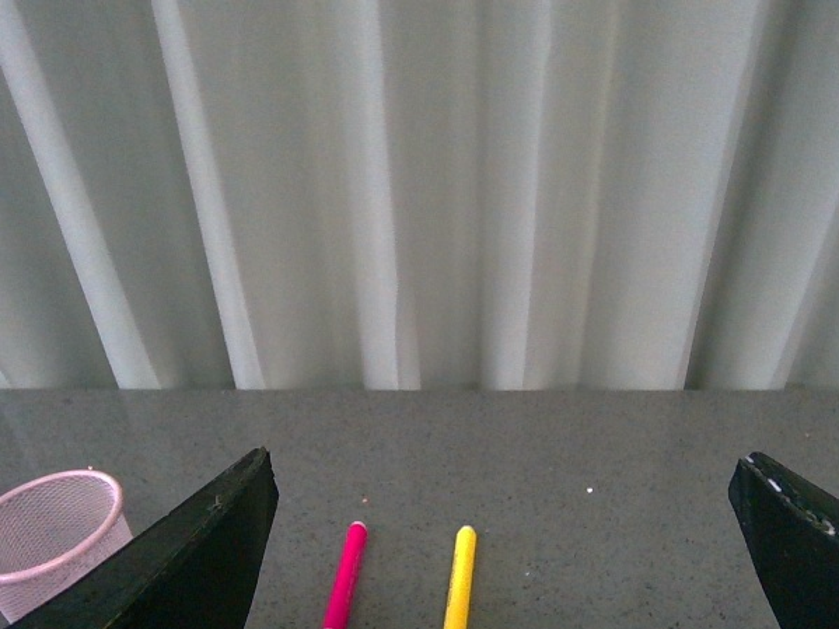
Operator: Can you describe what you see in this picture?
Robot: Between two black gripper fingers, a pink stick and a yellow stick lie on a dark grey surface, with a pale pink mesh cup at the left and a light grey curtain behind.
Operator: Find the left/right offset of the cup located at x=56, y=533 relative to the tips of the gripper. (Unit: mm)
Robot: left: 273 mm
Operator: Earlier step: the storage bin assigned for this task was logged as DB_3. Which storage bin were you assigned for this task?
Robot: DB_3
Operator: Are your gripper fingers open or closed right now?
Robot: They are open, with a wide gap between them.
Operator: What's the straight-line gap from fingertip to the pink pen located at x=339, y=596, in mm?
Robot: 346 mm
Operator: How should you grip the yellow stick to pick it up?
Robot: Pinch it gently across its long sides.
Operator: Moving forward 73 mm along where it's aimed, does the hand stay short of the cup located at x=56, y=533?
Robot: yes
